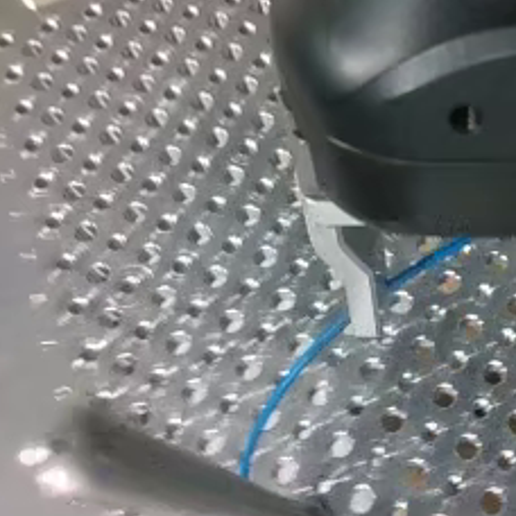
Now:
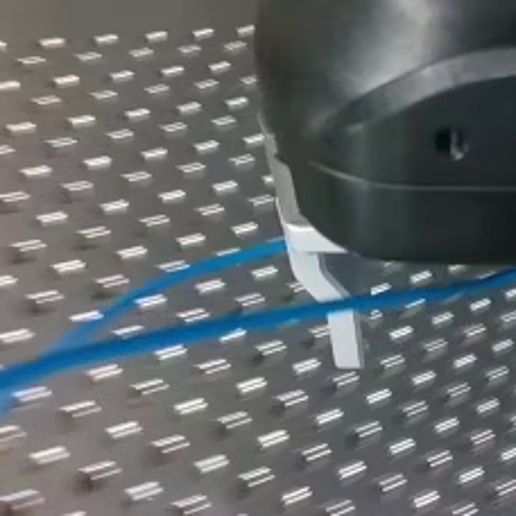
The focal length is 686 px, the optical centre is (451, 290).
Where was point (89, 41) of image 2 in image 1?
out of view
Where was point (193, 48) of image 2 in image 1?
out of view
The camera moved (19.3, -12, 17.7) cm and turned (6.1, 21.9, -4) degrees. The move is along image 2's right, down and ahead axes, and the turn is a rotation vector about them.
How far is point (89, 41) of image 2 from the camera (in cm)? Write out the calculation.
Match in image 1: out of view, so can't triangulate
Depth ≈ 26.9 cm
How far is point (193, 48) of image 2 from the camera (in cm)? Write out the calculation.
Match in image 1: out of view, so can't triangulate
Depth ≈ 28.7 cm
